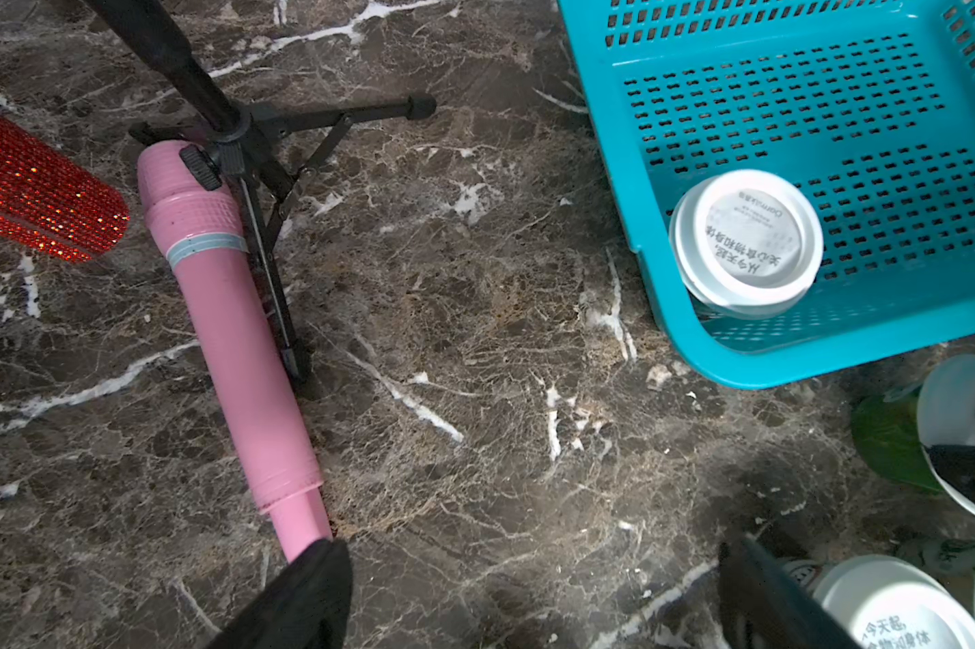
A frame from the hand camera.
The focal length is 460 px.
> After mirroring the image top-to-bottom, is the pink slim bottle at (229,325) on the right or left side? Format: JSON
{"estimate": "left"}
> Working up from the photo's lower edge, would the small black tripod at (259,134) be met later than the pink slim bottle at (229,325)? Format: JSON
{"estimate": "yes"}
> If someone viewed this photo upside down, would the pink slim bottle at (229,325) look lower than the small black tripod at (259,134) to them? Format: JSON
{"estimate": "no"}
